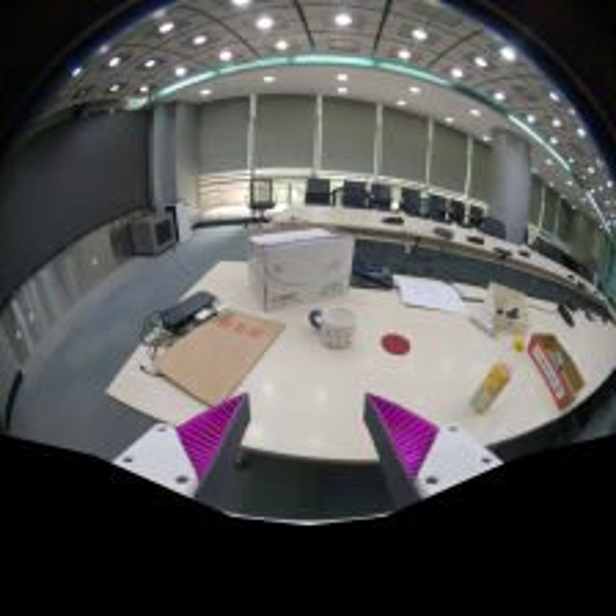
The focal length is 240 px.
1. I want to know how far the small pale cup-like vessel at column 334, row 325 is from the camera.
Approximately 61 centimetres.
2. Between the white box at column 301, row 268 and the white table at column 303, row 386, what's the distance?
Approximately 37 centimetres.
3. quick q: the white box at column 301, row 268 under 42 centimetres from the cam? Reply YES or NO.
NO.
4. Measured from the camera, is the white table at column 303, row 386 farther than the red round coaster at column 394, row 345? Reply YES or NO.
NO.
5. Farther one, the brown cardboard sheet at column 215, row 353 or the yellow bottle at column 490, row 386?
The brown cardboard sheet.
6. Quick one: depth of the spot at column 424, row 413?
Approximately 46 centimetres.
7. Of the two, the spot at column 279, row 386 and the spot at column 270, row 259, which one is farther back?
The spot at column 270, row 259.
